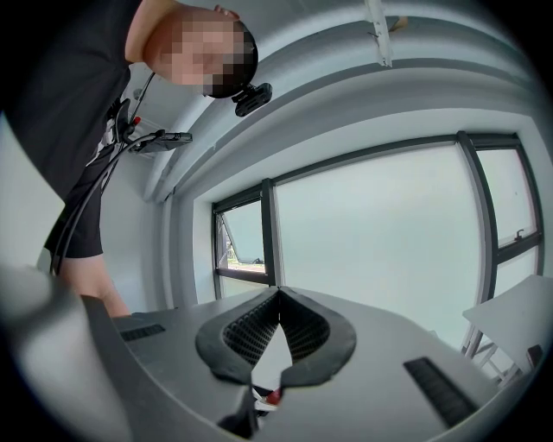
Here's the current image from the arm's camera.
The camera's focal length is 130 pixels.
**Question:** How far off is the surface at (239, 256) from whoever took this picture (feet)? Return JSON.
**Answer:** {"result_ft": 5.0}

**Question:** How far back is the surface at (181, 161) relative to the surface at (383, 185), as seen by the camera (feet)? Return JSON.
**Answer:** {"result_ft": 0.8}

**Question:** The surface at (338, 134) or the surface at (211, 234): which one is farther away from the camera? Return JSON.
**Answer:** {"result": "surface at (211, 234)"}

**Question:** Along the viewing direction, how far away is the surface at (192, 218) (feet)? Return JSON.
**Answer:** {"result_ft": 4.4}

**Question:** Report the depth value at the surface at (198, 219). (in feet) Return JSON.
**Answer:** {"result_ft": 4.5}

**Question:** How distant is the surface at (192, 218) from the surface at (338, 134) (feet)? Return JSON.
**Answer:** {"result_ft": 5.2}

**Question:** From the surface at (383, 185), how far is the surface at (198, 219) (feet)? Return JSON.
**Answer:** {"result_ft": 5.8}

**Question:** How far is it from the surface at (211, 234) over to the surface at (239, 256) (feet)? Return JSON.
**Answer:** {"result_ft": 1.5}

